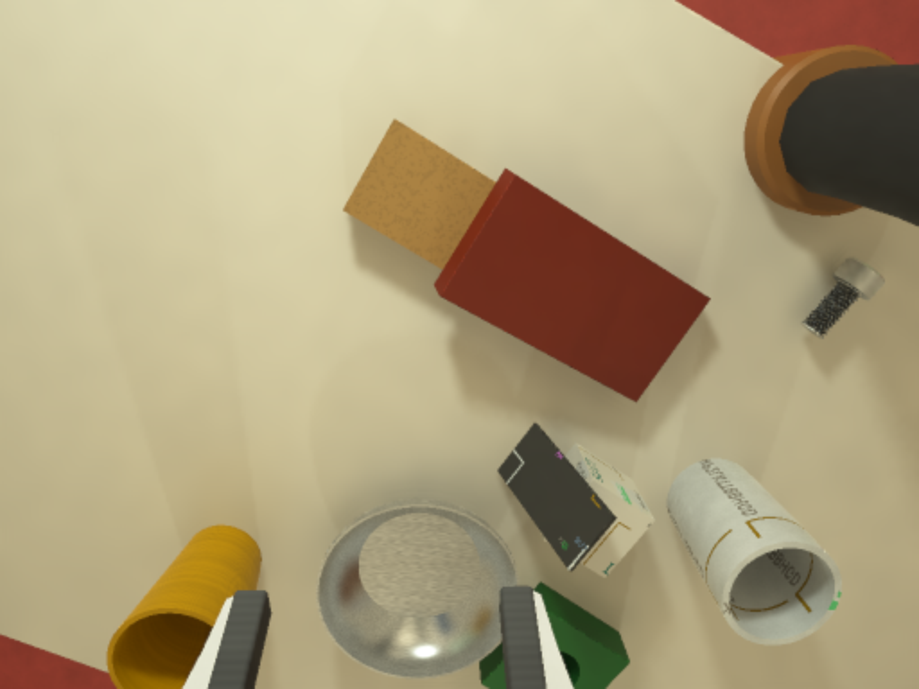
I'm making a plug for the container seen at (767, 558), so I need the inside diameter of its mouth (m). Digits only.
0.06
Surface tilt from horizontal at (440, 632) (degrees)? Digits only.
40
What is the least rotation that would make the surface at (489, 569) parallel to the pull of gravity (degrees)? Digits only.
53
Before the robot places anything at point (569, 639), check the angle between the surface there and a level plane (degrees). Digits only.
1
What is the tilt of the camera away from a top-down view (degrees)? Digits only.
17
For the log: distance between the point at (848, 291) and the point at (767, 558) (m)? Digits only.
0.17
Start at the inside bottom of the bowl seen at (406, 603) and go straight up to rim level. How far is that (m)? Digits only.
0.03
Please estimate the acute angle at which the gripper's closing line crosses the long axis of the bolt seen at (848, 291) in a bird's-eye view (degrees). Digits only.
54
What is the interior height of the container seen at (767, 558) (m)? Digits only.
0.10
